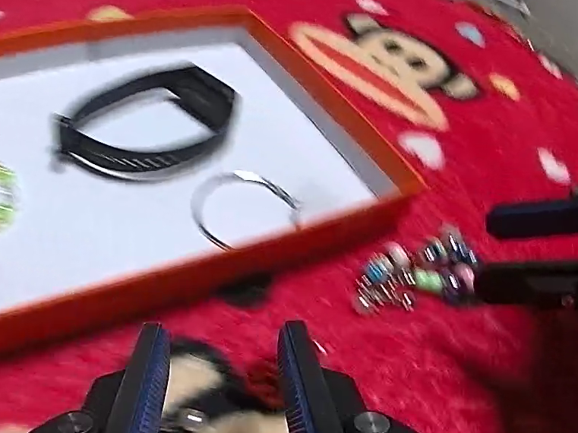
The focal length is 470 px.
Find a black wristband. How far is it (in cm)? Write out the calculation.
Location: (199, 94)
Endpoints: (57, 147), (235, 103)
Apparent size = √((235 − 57)² + (147 − 103)²) = 183 px
Real size ≈ 9.6 cm
Distance = focal length × real size ÷ apparent size = 470 × 9.6 ÷ 183 = 24.7 cm
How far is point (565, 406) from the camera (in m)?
0.165
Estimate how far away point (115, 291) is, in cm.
15.6
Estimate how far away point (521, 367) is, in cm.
17.9
